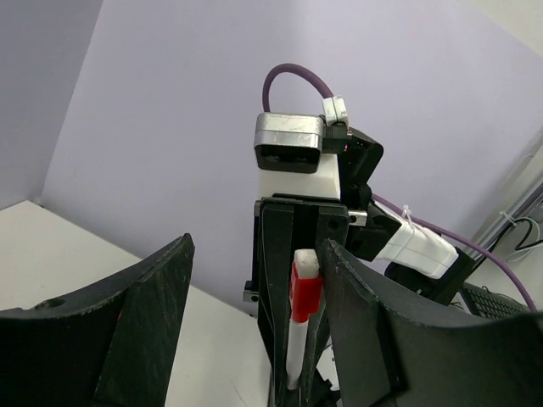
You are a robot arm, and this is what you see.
The point at column 394, row 200 appears at a camera distance of 32 inches.
A straight line from the point at column 114, row 157 to the point at column 50, row 334 would be 33 inches long.
The point at column 207, row 86 sits 29 inches from the camera.
Straight-line distance, the point at column 394, row 200 to the point at column 226, row 93: 19 inches.
In this image, the depth of the point at column 226, row 93 is roughly 30 inches.
From where the picture was taken, the point at column 50, row 334 is about 2 inches away.
The point at column 363, row 138 has a depth from the camera of 11 inches.
